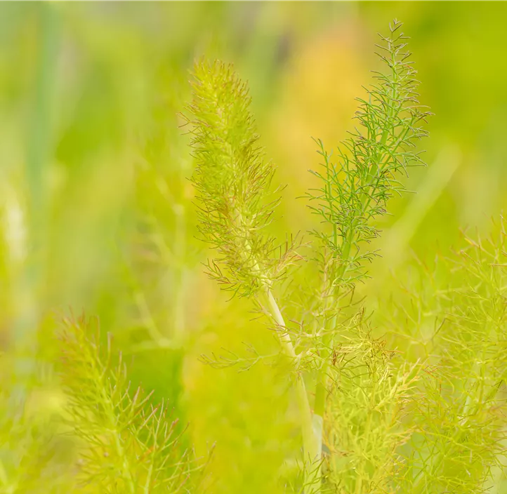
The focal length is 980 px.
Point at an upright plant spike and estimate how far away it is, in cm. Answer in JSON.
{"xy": [240, 208], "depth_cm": 43.0}
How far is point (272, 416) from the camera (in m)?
0.561
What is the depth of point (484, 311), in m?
0.471
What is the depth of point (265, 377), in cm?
58.2
